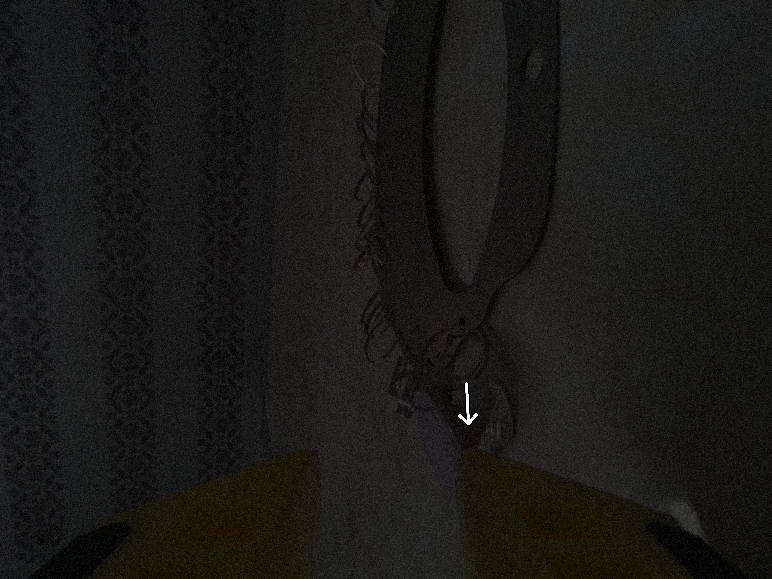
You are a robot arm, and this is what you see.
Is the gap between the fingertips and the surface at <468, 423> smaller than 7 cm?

yes

